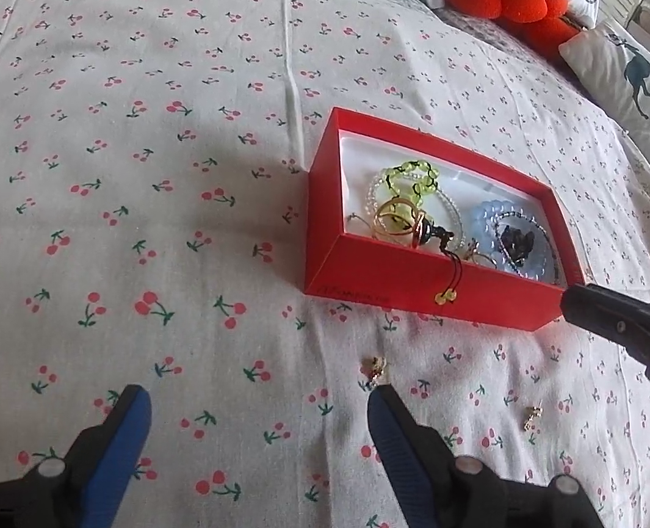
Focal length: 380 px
Range to the small gold earring at (375, 365)?
(A) 134 millimeters
(B) 188 millimeters
(C) 96 millimeters
Answer:
B
I want to know how far the red box at (395, 291) is from the camera.
(A) 46 millimeters
(B) 194 millimeters
(C) 94 millimeters
Answer:
B
what is distance of the spot at pixel (475, 200) to the camera
(A) 161 millimeters
(B) 228 millimeters
Answer:
B
Using depth, how far is the red box at (395, 291) from the spot at pixel (366, 491)?
(A) 141 millimeters
(B) 198 millimeters
(C) 279 millimeters
(D) 100 millimeters
Answer:
D
Not the pixel distance, the real one: how far is the small gold earring at (375, 365) from the spot at pixel (413, 343)?
(A) 19 millimeters
(B) 29 millimeters
(C) 12 millimeters
Answer:
B
What's the depth to the spot at pixel (519, 487)?
(A) 150 millimeters
(B) 71 millimeters
Answer:
B
